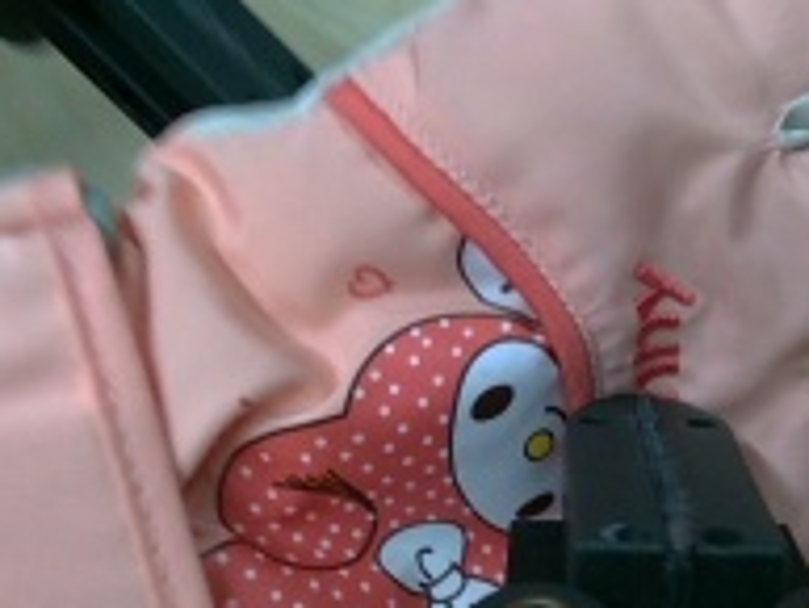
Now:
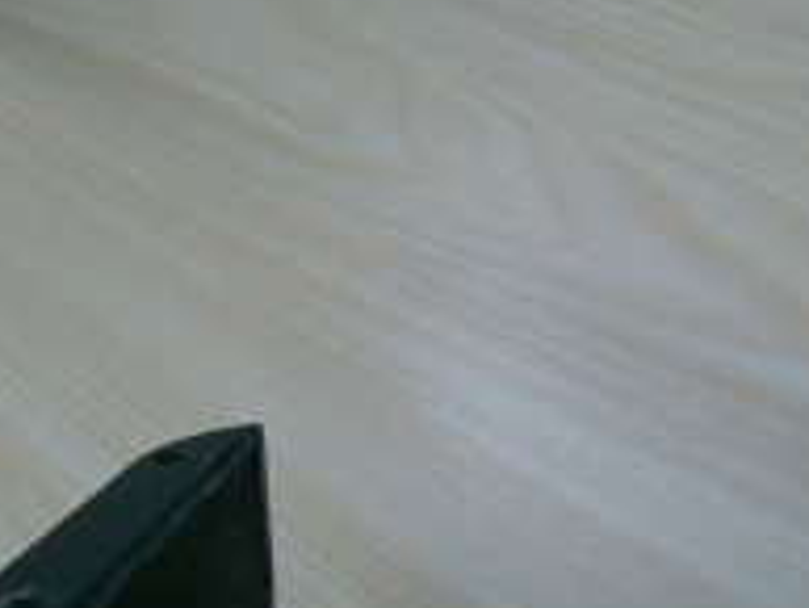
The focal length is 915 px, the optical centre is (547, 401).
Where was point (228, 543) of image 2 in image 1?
on the gripper
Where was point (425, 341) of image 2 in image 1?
hidden
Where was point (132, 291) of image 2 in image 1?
hidden
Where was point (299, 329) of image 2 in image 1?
hidden
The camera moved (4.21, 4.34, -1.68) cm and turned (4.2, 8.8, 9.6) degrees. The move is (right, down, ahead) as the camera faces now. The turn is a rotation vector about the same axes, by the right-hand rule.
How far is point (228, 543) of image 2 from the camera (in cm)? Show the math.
In image 1: it moves with the camera, so can't triangulate
Depth ≈ 8.4 cm
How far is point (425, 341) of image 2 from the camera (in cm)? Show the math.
In image 1: hidden, so can't triangulate
Depth ≈ 17.4 cm
